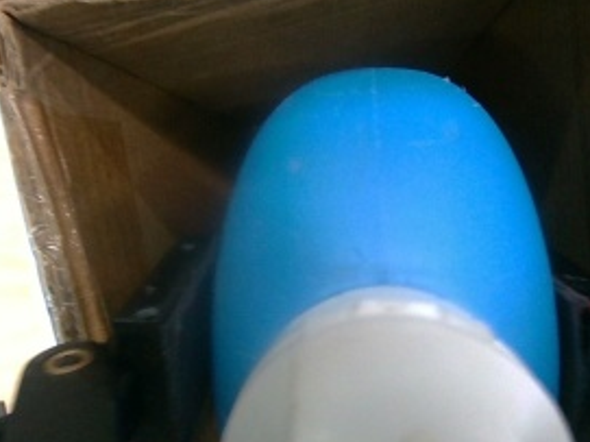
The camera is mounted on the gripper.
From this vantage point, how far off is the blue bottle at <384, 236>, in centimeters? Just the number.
7.0

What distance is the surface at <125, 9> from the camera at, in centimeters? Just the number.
7.5

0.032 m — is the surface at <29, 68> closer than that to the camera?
nope

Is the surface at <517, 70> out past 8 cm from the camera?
yep

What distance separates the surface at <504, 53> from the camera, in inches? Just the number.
4.6

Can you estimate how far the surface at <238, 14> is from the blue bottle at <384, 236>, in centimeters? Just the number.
4.9

